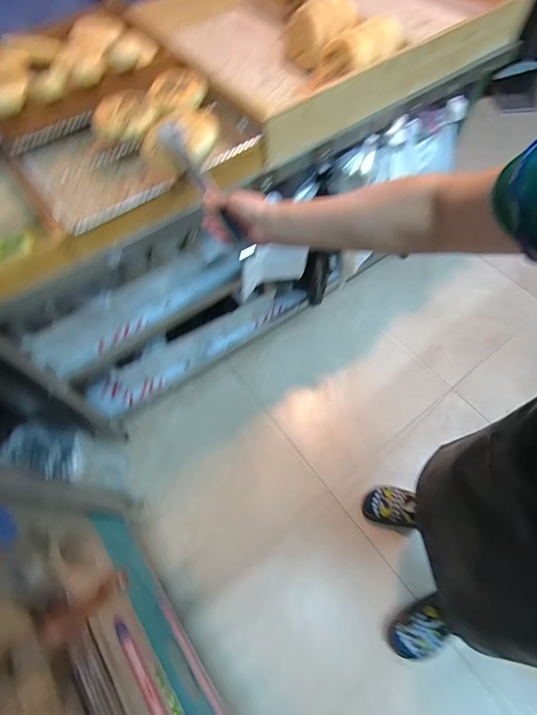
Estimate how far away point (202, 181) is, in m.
0.558
